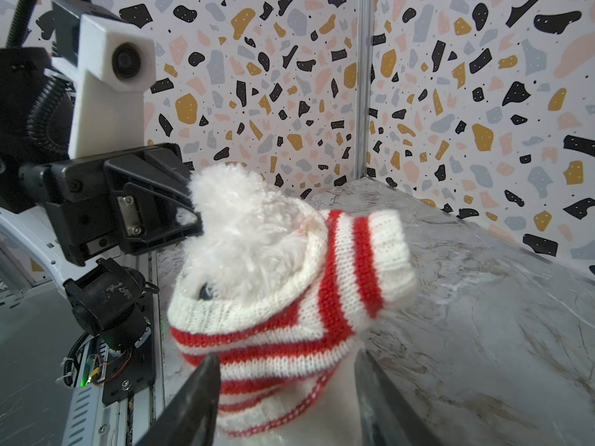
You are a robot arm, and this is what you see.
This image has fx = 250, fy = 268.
Operator: Say the depth of the surface at (422,259).
A: 266 mm B: 130 mm C: 1109 mm D: 543 mm
Robot: D
Operator: Say the depth of the surface at (464,32).
A: 547 mm B: 959 mm
Robot: A
Operator: Say the depth of the surface at (289,131).
A: 770 mm B: 420 mm
Robot: A
Operator: Say the depth of the surface at (89,21).
A: 64 mm B: 128 mm C: 32 mm
Robot: B
Operator: Say the depth of the surface at (220,294).
A: 113 mm B: 208 mm
Robot: A
Operator: Say the depth of the surface at (440,326).
A: 418 mm B: 1922 mm C: 896 mm D: 4121 mm
Robot: A
Operator: Please tell me the depth of the surface at (215,357) as seen from the camera.
A: 191 mm B: 130 mm C: 282 mm D: 88 mm
Robot: D
